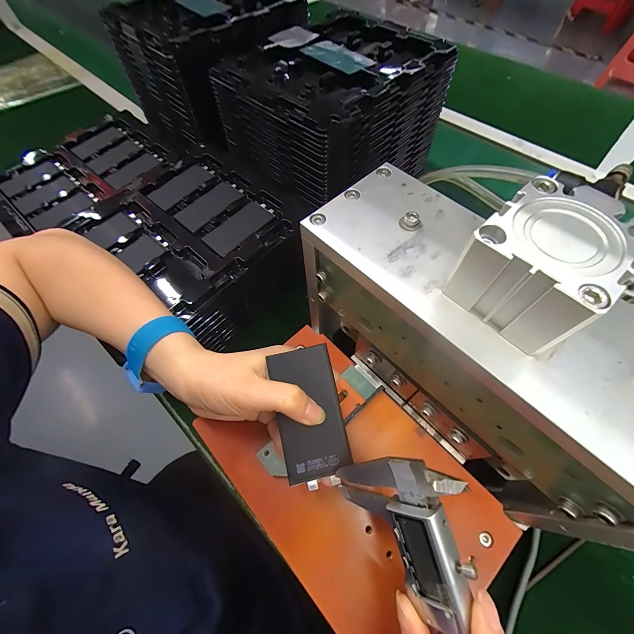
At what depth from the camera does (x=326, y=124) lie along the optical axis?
1.082 feet

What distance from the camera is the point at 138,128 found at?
563mm

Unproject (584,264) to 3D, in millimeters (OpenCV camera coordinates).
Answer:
(100, -20, 113)

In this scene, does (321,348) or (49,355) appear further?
(49,355)

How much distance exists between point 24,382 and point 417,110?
54.3 centimetres

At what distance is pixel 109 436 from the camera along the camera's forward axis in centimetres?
51.0

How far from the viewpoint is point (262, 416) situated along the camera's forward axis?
24.2 cm

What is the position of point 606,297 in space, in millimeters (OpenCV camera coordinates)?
(101, -7, 105)

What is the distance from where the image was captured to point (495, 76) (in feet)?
2.297

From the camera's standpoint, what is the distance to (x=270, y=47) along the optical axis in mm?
428

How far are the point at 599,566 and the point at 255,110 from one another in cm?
61.9

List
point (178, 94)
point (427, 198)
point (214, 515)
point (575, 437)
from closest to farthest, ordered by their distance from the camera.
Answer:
point (575, 437) → point (427, 198) → point (214, 515) → point (178, 94)

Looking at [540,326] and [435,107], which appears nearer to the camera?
[540,326]

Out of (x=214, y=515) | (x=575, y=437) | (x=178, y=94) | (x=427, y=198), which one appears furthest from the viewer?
(x=178, y=94)

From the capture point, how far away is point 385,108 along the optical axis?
0.370 metres

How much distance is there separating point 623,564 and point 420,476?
321mm

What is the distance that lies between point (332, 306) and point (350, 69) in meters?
0.343

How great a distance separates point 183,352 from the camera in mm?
227

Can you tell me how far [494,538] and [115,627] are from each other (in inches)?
9.86

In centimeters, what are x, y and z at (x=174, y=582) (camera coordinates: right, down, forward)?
(-10.2, 19.0, 21.7)

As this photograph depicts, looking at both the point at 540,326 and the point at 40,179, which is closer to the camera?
the point at 540,326

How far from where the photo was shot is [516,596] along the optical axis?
0.896 ft

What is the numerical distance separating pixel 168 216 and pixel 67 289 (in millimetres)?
177
